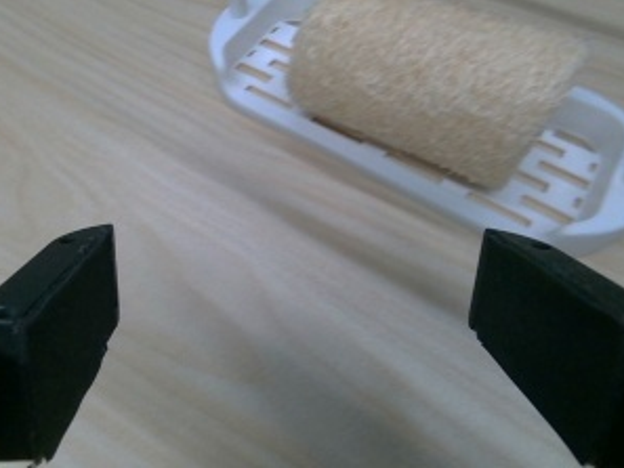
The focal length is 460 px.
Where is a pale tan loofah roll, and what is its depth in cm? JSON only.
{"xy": [433, 74], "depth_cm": 13.4}
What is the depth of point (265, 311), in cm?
14.5
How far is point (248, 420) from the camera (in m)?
0.129
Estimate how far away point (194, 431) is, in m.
0.129
